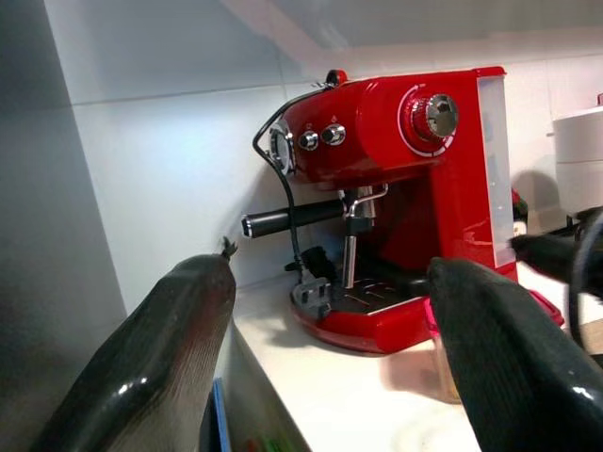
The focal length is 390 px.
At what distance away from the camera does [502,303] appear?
6.9 centimetres

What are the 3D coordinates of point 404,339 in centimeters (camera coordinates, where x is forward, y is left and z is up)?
(40.5, -10.6, -11.8)

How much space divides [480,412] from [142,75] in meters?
0.570

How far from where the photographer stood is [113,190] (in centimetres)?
51.8

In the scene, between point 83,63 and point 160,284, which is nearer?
point 160,284

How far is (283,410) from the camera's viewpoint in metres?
0.356

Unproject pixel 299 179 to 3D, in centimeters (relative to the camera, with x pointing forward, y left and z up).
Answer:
(46.4, 0.7, 5.8)

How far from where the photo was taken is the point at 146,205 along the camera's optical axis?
534mm

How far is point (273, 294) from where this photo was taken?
24.07 inches

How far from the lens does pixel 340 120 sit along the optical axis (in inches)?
15.09

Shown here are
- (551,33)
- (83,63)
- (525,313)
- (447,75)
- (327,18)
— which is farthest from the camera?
(551,33)

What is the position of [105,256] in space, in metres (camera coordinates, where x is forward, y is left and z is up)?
(0.511, 0.265, -0.039)

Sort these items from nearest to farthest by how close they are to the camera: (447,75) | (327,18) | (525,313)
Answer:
(525,313) < (447,75) < (327,18)

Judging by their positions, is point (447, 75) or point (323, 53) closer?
point (447, 75)

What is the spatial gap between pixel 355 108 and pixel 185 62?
299 mm

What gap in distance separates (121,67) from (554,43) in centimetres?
88.6

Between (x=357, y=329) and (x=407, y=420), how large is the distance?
0.415 feet

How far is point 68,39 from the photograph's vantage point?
48.6 centimetres

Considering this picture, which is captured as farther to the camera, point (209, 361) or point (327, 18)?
point (327, 18)

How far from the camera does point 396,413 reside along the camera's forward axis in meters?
0.305

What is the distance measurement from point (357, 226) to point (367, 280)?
0.465ft

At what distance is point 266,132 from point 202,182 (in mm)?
135

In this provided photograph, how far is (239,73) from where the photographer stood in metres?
0.571
